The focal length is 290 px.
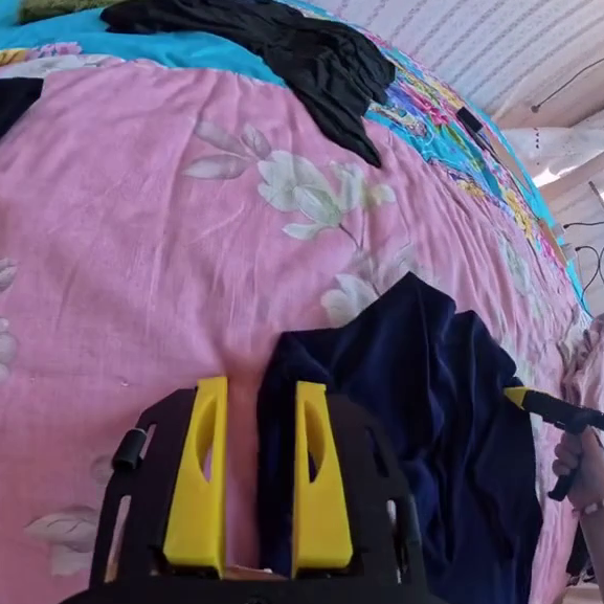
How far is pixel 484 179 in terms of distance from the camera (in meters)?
0.746

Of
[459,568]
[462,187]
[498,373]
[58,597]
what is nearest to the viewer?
[58,597]

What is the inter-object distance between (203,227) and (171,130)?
0.140 m

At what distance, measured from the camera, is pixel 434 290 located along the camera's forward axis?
26.4 cm

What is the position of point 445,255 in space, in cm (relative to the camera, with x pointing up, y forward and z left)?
(7.2, 39.8, -20.1)

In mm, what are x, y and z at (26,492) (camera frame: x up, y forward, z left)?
(-102, 97, 165)

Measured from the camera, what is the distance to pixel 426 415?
0.243m

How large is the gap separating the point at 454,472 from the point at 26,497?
0.366 meters

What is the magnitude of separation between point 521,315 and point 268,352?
1.723ft

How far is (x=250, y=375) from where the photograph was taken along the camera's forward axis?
20.0cm

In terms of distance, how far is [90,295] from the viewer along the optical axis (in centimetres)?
16.9

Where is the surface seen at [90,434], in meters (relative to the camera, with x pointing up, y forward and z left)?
(-0.073, 0.133, 0.127)

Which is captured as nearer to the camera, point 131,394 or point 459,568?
point 131,394

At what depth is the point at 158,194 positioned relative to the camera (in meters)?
0.229

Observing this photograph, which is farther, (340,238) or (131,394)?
(340,238)

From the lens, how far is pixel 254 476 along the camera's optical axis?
0.169 m

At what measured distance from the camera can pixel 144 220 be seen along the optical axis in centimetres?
21.3

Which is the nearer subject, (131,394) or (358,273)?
(131,394)

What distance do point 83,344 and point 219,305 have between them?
0.326ft

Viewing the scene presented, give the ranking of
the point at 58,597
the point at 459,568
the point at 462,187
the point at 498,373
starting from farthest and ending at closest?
1. the point at 462,187
2. the point at 498,373
3. the point at 459,568
4. the point at 58,597

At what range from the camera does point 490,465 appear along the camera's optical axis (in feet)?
0.896

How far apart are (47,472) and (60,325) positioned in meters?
0.096

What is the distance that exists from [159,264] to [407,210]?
331 millimetres
